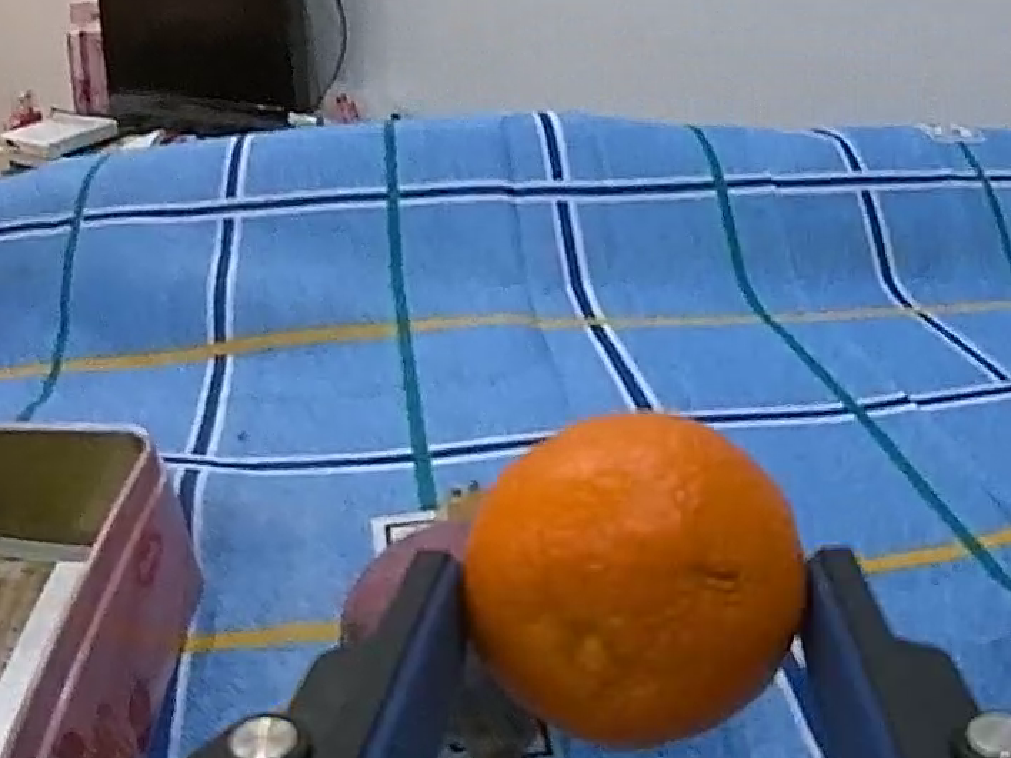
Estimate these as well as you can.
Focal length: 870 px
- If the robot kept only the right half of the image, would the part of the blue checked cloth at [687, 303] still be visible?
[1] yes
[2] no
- 1
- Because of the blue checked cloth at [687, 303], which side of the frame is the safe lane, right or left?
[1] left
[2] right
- 1
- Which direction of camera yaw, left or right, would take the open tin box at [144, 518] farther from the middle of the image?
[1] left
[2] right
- 2
